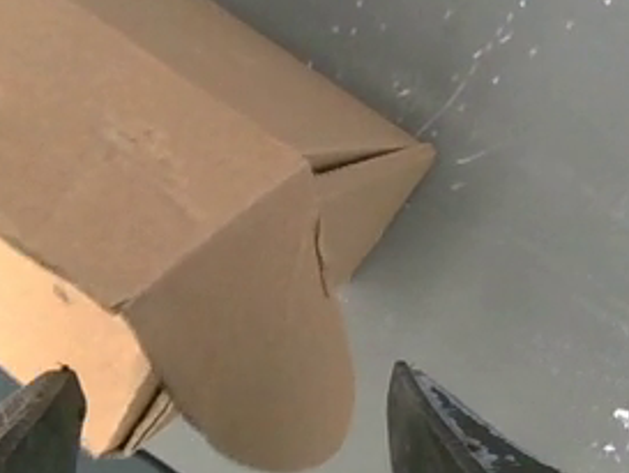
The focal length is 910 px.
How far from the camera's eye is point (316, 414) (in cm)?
16.0

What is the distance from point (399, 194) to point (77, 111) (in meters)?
0.19

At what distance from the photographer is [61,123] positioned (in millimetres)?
138

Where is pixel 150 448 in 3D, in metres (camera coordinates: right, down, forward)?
(-0.068, 0.088, 0.369)

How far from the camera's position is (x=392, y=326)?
0.35m

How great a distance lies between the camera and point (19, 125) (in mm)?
133

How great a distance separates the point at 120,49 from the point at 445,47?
19.6 cm

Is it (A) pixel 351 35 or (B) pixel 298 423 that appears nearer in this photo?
(B) pixel 298 423

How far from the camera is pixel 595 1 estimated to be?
324 millimetres

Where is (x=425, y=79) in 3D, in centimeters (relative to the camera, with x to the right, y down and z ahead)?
(4.0, -5.7, 33.8)

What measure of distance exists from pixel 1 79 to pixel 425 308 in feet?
0.75

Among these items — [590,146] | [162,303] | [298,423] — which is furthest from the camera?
[590,146]

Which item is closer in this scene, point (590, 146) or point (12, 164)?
point (12, 164)

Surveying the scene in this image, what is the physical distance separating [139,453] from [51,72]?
0.26 m

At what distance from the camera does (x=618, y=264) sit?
32.8 cm

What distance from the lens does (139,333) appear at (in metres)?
0.12

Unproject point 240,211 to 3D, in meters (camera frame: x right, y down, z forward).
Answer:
(-0.012, -0.004, 0.139)

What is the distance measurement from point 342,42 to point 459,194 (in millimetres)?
72

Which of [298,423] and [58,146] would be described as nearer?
[58,146]

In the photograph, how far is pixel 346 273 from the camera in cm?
32.8

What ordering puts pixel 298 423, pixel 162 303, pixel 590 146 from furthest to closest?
pixel 590 146, pixel 298 423, pixel 162 303

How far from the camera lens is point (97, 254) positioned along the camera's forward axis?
0.394 feet
